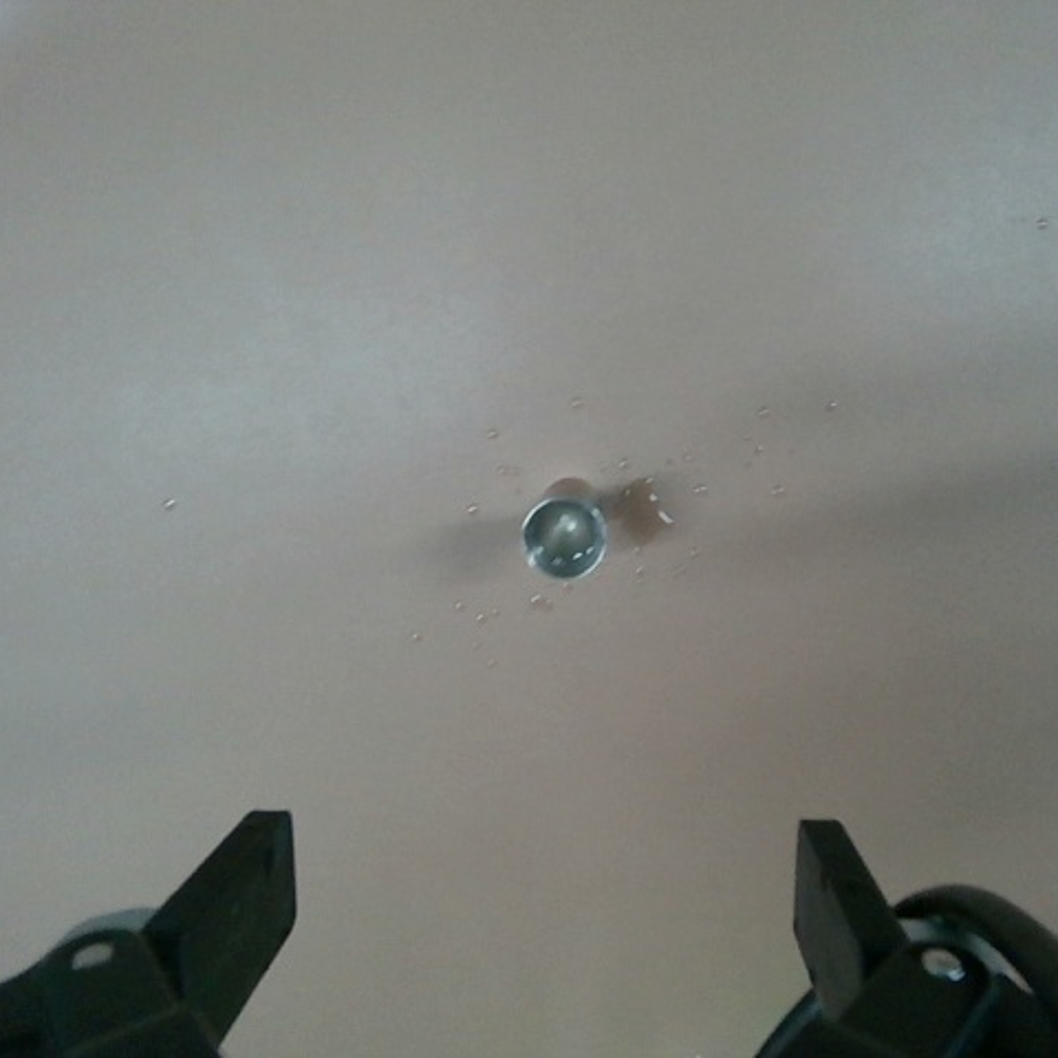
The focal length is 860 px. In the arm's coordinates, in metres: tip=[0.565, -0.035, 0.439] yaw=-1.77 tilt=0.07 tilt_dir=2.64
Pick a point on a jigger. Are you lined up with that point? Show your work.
Jigger: pixel (565, 532)
Where the gripper would land: (593, 559)
Gap right in the image ≈ -0.016 m
Gap up in the image ≈ 0.015 m
Image right, in the arm's axes = (cos(yaw), sin(yaw)) = (cos(-1.77), sin(-1.77)) = (-0.198, -0.980)
Image up, in the arm's axes = (-sin(yaw), cos(yaw)) = (0.980, -0.198)
Move = gap right · image right + gap up · image up = -0.016 · (-0.198, -0.980) + 0.015 · (0.980, -0.198) = (0.018, 0.013) m
Target = tip + move = (0.565, -0.035) + (0.018, 0.013) = (0.583, -0.022) m
Distance to move = √(0.018² + 0.013²) = 0.022 m
Lined up (within 0.02 m)? 0.022 ≥ 0.02, so no
